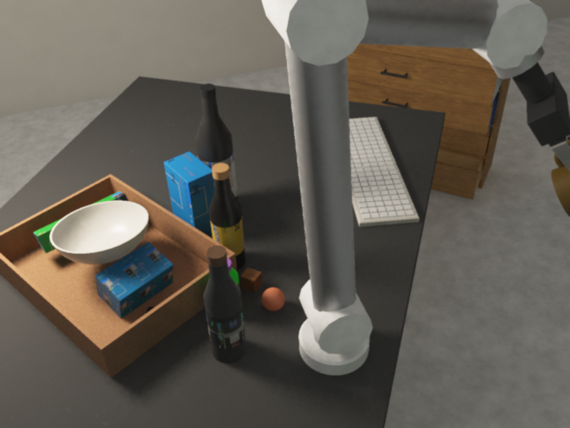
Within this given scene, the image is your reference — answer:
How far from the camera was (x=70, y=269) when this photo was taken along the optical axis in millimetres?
1238

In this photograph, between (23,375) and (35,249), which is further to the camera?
(35,249)

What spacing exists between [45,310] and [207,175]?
39.2cm

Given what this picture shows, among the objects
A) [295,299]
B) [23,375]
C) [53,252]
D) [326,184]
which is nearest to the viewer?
[326,184]

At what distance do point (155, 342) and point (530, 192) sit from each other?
2.005 meters

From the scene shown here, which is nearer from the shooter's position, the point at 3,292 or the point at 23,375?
the point at 23,375

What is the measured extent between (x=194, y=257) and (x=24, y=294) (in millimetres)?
329

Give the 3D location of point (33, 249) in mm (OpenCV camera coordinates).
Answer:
(-529, 74, 1290)

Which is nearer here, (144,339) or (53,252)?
(144,339)

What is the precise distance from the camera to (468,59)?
215.7cm

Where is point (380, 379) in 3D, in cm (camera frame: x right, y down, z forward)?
(15.8, 27.3, 101.8)

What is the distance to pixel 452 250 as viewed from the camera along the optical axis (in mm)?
2340

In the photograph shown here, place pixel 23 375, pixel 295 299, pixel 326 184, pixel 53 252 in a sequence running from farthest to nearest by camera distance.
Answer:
pixel 53 252, pixel 295 299, pixel 23 375, pixel 326 184

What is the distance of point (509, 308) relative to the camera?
2106mm

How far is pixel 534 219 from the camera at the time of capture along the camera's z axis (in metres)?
2.470

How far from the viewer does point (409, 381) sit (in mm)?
1886

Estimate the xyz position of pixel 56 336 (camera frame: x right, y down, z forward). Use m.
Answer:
(-0.412, 0.221, 1.108)

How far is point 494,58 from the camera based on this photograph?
84.2 cm

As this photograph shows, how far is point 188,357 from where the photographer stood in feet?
3.491

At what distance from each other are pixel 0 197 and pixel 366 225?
6.479 ft

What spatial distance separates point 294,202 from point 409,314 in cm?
89.1

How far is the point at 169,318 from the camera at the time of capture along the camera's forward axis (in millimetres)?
1087

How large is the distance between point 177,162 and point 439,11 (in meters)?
0.659
